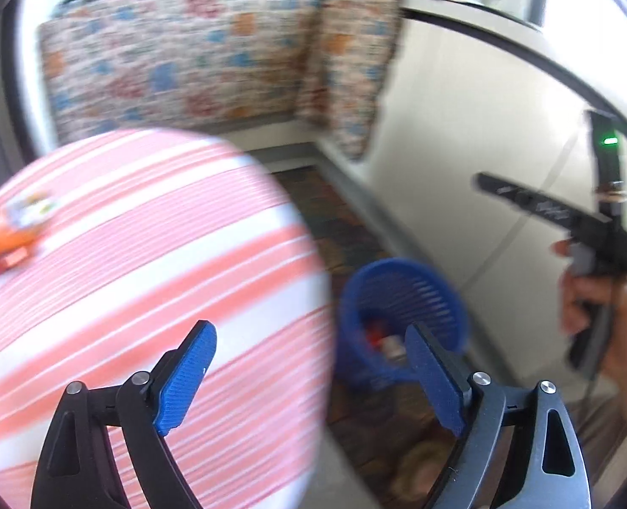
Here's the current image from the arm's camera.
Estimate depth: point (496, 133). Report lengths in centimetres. 44.9
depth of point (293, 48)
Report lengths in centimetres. 70.8
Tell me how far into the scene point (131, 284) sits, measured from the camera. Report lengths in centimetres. 17.2
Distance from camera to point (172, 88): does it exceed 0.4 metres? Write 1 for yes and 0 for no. 1
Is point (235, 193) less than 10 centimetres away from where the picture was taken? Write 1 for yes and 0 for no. 0
